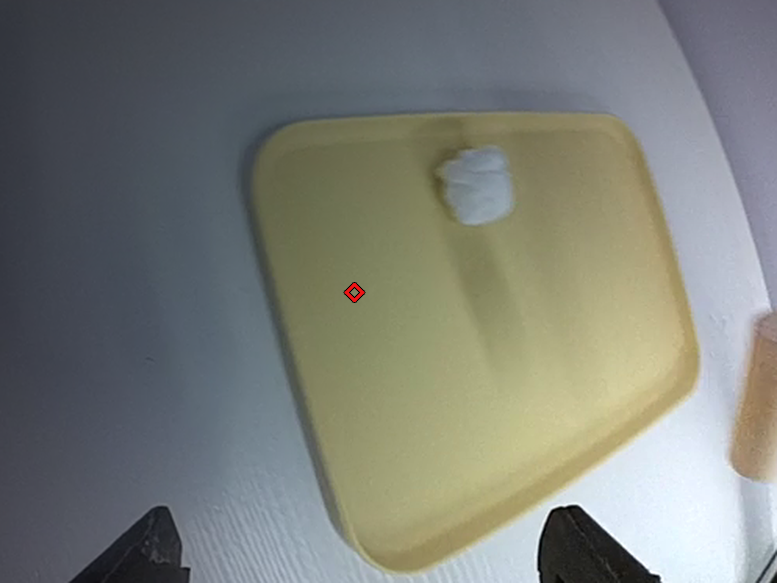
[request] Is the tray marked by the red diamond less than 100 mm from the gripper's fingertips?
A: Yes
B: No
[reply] B
